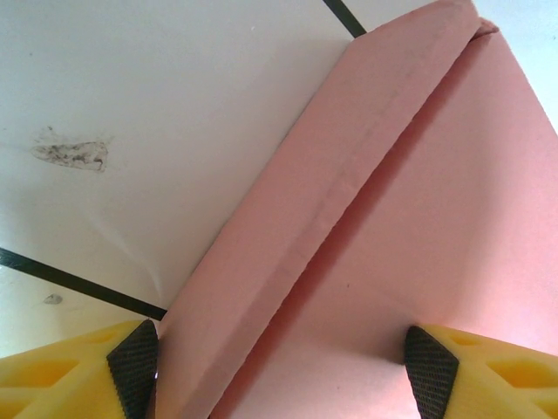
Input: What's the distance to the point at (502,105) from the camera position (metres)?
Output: approximately 0.074 metres
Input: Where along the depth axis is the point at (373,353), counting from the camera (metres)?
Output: approximately 0.084 metres
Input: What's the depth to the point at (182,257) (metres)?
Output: approximately 0.099 metres
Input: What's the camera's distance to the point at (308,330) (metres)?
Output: approximately 0.074 metres
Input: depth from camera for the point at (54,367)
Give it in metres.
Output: approximately 0.070 metres
